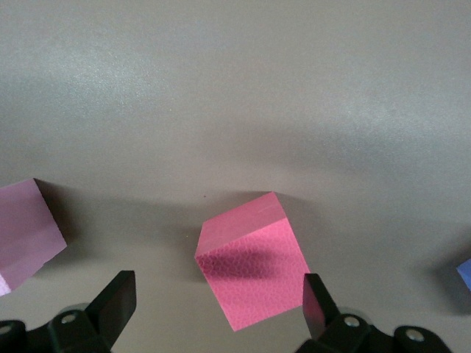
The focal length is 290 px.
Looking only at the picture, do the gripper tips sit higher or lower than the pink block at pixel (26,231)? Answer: The gripper tips are lower in the picture.
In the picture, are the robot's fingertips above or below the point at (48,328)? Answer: The robot's fingertips appear above the point at (48,328) in the picture.
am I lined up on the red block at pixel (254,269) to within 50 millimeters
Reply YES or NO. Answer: YES
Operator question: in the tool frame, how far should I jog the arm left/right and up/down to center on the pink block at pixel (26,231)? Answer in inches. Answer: Move 5.4 inches to the left and 0.9 inches up.
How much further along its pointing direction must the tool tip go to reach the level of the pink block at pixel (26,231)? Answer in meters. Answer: 0.034 meters more.
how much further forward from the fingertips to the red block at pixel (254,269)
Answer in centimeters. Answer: That'd be 1.2 centimeters.
